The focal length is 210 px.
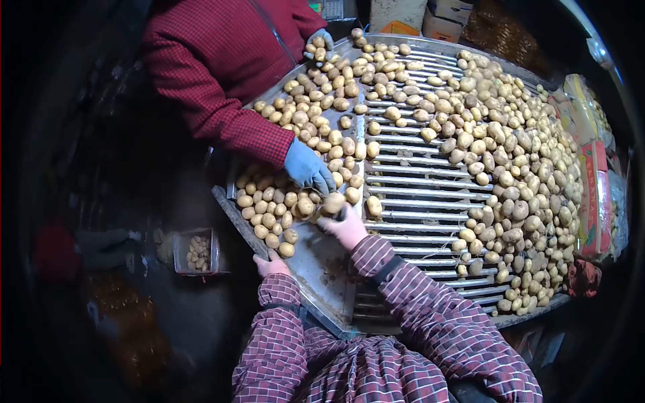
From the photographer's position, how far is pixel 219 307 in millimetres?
1351

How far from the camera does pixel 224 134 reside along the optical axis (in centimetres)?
40.7

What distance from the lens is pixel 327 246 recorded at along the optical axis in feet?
1.728

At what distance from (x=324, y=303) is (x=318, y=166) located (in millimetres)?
356

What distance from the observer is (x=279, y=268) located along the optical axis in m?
0.453

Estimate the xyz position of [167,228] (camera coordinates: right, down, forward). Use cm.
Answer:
(-127.6, 24.7, 125.2)

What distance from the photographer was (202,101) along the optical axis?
1.169ft

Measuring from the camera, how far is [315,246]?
0.534 m

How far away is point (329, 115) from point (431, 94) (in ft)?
1.084

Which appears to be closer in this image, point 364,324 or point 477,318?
point 477,318

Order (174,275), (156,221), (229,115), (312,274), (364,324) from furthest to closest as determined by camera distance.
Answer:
(174,275) > (156,221) > (312,274) > (364,324) > (229,115)

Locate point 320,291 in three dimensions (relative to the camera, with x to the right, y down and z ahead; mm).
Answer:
(-23, 252, 511)

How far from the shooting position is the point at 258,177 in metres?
0.576

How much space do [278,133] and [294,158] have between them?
69 millimetres

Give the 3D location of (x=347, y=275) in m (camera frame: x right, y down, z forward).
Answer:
(0.047, 0.201, 0.501)

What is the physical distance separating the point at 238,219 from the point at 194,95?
0.350 meters

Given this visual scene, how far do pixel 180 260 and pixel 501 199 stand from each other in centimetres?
128.8

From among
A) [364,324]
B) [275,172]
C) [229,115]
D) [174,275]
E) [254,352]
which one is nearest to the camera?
[254,352]

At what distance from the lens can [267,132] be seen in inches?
16.98

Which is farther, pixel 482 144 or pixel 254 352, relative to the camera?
pixel 482 144

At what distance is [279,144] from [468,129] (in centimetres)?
51.8

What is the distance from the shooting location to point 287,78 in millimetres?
618

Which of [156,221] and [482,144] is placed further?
[156,221]
